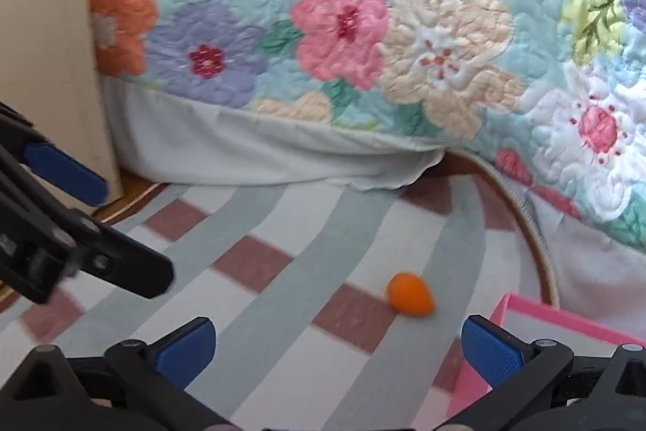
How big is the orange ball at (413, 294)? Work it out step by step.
Actual size: about 4.4 cm
Endpoints: (387, 294), (431, 294)
Size in pixels = 431 - 387 = 44 px
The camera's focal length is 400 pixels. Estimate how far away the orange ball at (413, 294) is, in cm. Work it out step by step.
Depth = focal length * actual size / size in pixels = 400 * 4.4 / 44 = 40.0 cm
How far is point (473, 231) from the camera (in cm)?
44.0
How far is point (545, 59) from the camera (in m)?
0.270
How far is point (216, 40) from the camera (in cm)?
42.8
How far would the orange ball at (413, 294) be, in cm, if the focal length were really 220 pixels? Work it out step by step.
Depth = focal length * actual size / size in pixels = 220 * 4.4 / 44 = 22.0 cm
